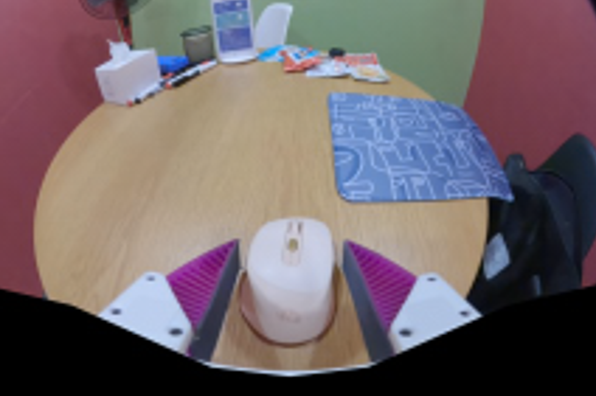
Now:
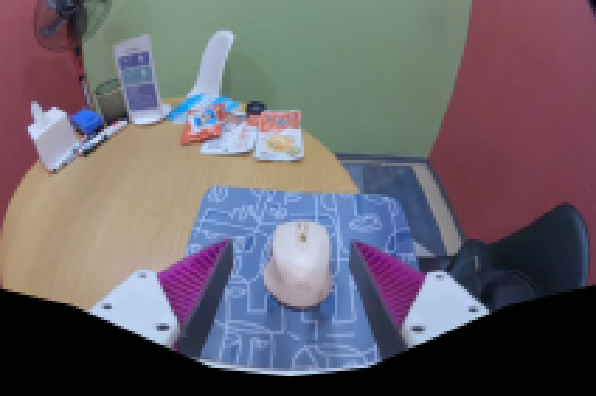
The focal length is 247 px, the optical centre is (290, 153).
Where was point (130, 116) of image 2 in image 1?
[220, 57]
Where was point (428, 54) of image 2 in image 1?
[452, 30]
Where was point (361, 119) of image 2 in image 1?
hidden
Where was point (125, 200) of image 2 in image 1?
[247, 106]
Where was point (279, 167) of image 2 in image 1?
[375, 85]
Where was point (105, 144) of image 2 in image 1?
[198, 77]
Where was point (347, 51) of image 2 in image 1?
[383, 26]
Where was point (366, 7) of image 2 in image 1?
out of view
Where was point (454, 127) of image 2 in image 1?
[478, 97]
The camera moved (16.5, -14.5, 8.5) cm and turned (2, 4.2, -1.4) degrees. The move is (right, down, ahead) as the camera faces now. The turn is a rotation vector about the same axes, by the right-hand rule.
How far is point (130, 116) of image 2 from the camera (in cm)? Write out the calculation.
Same point in image 1: (220, 57)
Lens distortion: too large to triangulate
Depth by eye ≈ 49.7 cm
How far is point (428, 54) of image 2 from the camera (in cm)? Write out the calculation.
Same point in image 1: (452, 30)
Lens distortion: too large to triangulate
Depth by eye ≈ 114.0 cm
